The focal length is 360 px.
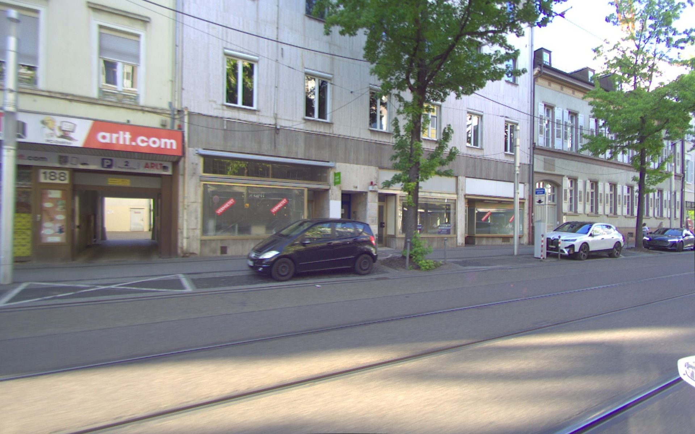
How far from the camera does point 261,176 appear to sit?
46.3 feet

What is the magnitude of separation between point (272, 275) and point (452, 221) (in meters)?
13.0

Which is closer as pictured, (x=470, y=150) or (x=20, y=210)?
(x=20, y=210)

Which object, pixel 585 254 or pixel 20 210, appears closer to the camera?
pixel 20 210

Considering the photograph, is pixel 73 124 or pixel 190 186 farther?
pixel 190 186

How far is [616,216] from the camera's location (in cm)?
2900

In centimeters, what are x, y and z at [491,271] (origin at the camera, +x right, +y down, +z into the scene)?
(406, 142, 1027)

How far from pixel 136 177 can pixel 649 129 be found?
2954 centimetres

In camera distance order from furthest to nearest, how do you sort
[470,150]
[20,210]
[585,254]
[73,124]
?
[470,150], [585,254], [20,210], [73,124]

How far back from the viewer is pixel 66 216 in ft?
36.1

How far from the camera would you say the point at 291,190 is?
16.4 metres

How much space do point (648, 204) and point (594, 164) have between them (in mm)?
9786

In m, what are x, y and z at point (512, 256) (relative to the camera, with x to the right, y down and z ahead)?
(6.60, 1.46, 14.52)

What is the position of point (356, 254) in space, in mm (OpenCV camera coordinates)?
(174, 995, 10689)

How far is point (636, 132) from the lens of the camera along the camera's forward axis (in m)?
21.5

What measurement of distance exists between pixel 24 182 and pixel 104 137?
10.4 ft

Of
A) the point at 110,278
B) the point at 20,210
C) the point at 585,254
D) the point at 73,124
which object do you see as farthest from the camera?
the point at 585,254

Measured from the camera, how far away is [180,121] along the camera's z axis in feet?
35.7

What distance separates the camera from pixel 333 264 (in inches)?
426

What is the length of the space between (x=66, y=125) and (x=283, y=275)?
7.01m

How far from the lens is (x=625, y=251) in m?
18.6

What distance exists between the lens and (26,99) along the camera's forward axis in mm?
10484

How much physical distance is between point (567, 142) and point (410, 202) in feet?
64.4
